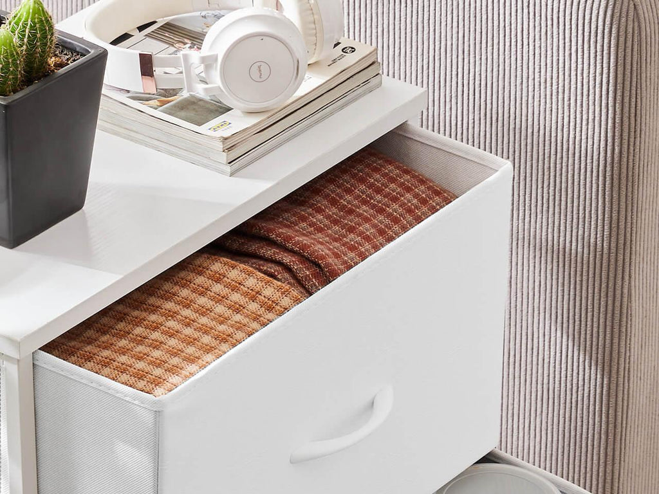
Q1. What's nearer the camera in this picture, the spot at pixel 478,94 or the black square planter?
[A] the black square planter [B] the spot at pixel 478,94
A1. [A] the black square planter

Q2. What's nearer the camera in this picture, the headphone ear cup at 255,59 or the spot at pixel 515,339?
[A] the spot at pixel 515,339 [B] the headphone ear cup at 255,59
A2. [B] the headphone ear cup at 255,59

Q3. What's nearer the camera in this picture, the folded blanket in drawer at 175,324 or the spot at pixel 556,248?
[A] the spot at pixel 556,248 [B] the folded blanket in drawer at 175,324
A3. [B] the folded blanket in drawer at 175,324

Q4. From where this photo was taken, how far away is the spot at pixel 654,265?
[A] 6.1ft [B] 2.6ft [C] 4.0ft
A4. [A] 6.1ft

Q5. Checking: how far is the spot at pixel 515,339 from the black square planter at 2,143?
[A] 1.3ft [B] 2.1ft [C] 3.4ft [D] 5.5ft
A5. [B] 2.1ft

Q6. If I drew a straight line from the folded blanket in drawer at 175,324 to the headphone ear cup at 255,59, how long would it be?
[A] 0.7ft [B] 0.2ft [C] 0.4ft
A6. [A] 0.7ft

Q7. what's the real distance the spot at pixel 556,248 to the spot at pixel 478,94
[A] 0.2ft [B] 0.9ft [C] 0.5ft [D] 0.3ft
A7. [C] 0.5ft

